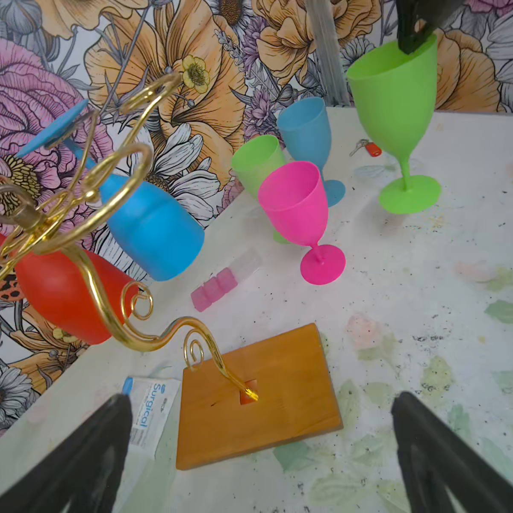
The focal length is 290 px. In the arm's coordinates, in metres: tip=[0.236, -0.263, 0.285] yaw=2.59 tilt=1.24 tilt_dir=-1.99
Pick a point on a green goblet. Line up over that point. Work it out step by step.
Green goblet: at (391, 79)
Spot straight below the gripper: (370, 492)
Offset right in the image ~ 0.114 m
Offset up in the image ~ 0.266 m
Image right, in the arm's axes = (cos(yaw), sin(yaw)) = (cos(2.59), sin(2.59)) = (-0.852, 0.524)
Image up, in the arm's axes = (-sin(yaw), cos(yaw)) = (-0.524, -0.852)
Move = offset right * image right + offset up * image up = 0.114 * (-0.852, 0.524) + 0.266 * (-0.524, -0.852) = (-0.237, -0.167) m
New position = tip + move = (0.236, -0.263) + (-0.237, -0.167) = (-0.001, -0.430) m
Distance to move = sqrt((-0.237)**2 + (-0.167)**2) = 0.290 m
Lined up already (within 0.02 m)? 0.290 >= 0.02, so no
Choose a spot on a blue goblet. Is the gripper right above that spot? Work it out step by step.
Blue goblet: at (311, 140)
Spot straight below the gripper: (370, 492)
Offset right in the image ~ 0.025 m, after correcting for the viewing angle (in raw pixels, the point is left of the landing spot)
Offset up in the image ~ 0.400 m
Image right, in the arm's axes = (cos(yaw), sin(yaw)) = (cos(2.59), sin(2.59)) = (-0.852, 0.524)
Image up, in the arm's axes = (-sin(yaw), cos(yaw)) = (-0.524, -0.852)
Move = offset right * image right + offset up * image up = 0.025 * (-0.852, 0.524) + 0.400 * (-0.524, -0.852) = (-0.231, -0.328) m
New position = tip + move = (0.236, -0.263) + (-0.231, -0.328) = (0.005, -0.591) m
Distance to move = sqrt((-0.231)**2 + (-0.328)**2) = 0.401 m
Lined up (within 0.02 m)? 0.401 >= 0.02, so no
